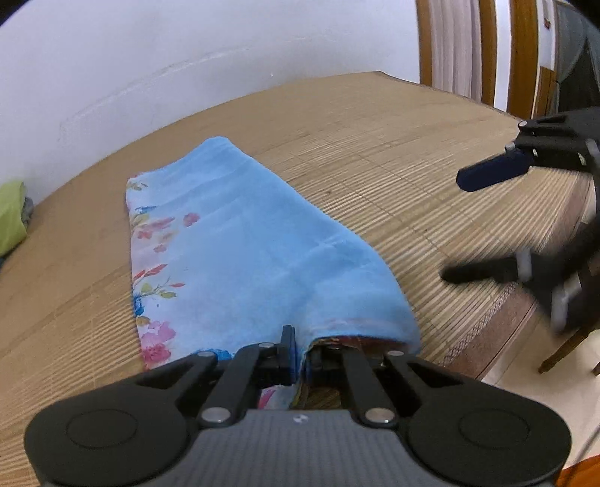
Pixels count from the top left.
### Is it pixel (134, 369) or pixel (165, 69) that's closer to the camera? Reply in plain English.
Of pixel (134, 369) and pixel (165, 69), the lower depth value goes to pixel (134, 369).

### Depth to pixel (221, 311), please. Reply in plain English.
The distance between the lens and pixel (221, 311) is 21.6 centimetres.

### Estimate the camera's range to pixel (263, 156). Reply in plain English.
The distance from the camera to pixel (263, 156) is 39.6 centimetres.

